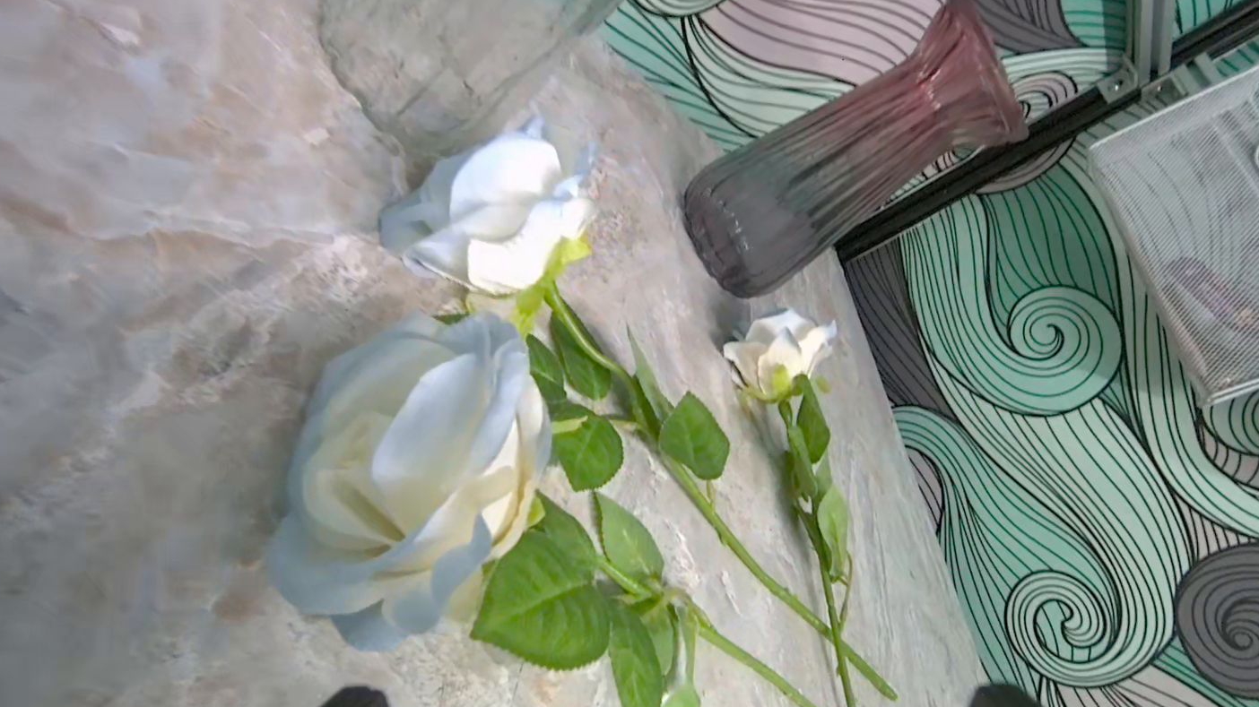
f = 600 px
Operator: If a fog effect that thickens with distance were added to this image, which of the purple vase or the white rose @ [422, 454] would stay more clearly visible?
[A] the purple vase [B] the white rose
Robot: [B]
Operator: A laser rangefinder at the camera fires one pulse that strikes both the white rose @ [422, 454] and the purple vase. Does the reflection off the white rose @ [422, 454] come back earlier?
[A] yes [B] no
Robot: [A]
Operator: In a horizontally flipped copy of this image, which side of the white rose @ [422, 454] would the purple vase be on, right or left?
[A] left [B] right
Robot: [A]
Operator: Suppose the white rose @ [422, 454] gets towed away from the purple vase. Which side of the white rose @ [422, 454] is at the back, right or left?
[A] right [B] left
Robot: [A]
